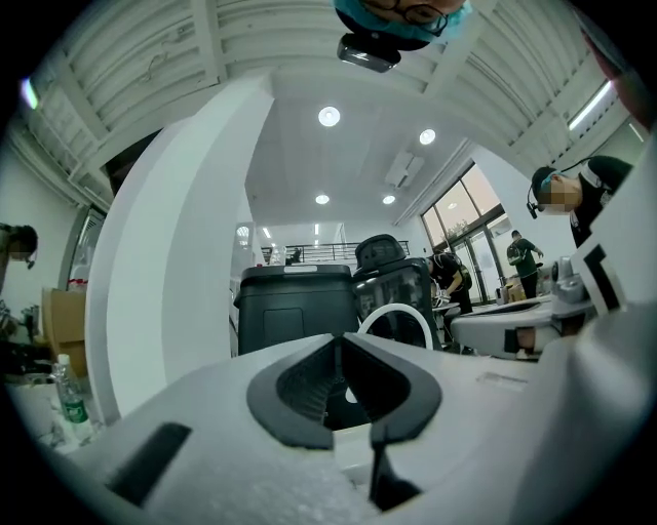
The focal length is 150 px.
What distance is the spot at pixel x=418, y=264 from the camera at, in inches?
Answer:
26.8
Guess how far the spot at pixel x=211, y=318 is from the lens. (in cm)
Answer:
30.6
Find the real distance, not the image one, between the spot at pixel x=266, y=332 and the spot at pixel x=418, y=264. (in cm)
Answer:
72.2
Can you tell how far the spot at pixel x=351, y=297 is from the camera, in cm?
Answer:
72.7
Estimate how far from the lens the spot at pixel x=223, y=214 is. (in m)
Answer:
0.382
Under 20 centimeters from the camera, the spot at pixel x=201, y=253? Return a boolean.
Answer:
false
